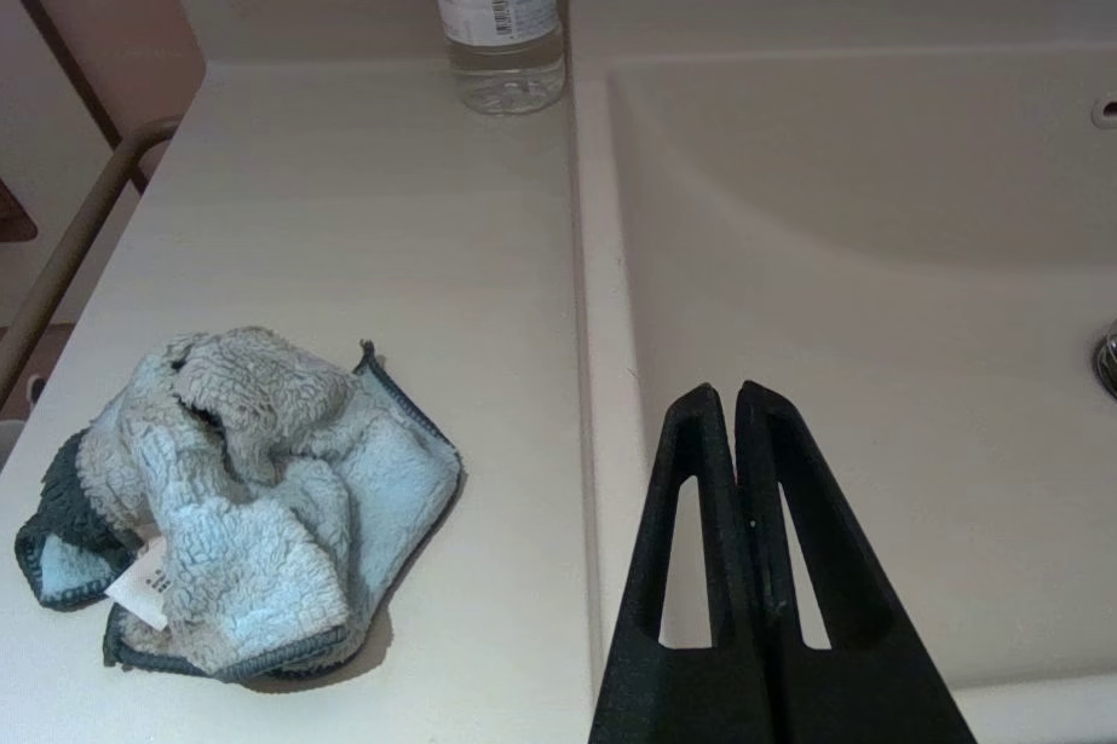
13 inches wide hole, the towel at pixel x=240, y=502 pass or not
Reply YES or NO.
YES
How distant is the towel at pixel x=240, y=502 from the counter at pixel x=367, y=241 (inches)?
Approximately 7.5 inches.
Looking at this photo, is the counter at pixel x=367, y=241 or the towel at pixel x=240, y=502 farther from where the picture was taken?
It would be the counter.
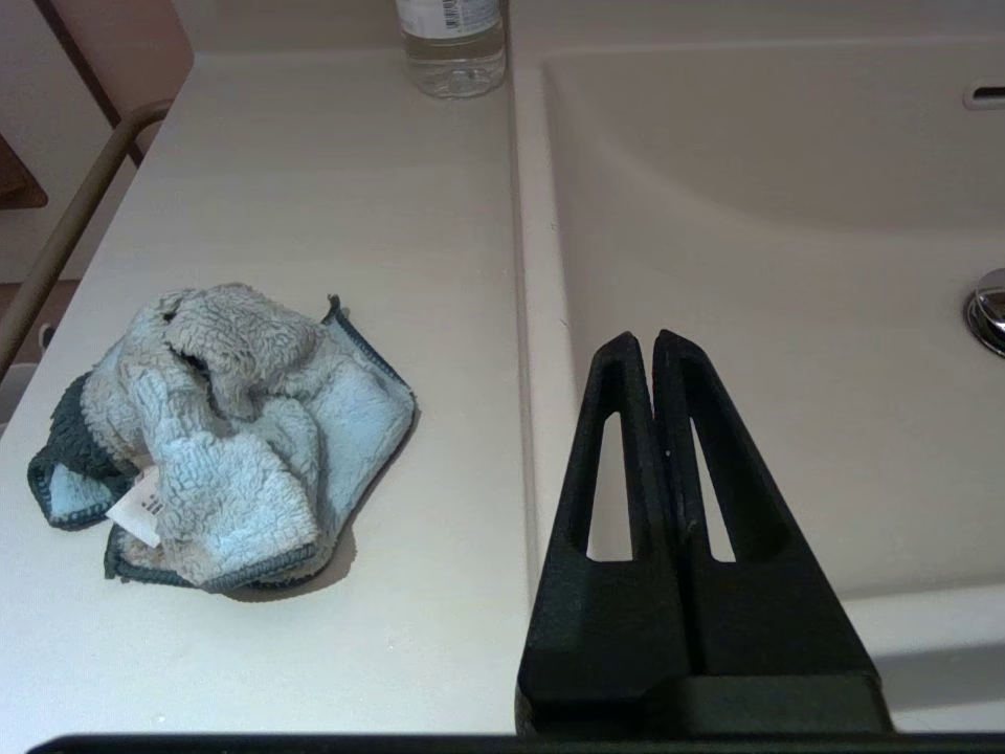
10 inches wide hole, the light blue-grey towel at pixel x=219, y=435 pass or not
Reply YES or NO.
YES
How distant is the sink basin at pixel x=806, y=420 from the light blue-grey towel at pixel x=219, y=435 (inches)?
Approximately 10.2 inches.
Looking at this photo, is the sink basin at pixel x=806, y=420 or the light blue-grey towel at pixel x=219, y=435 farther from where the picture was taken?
It would be the sink basin.
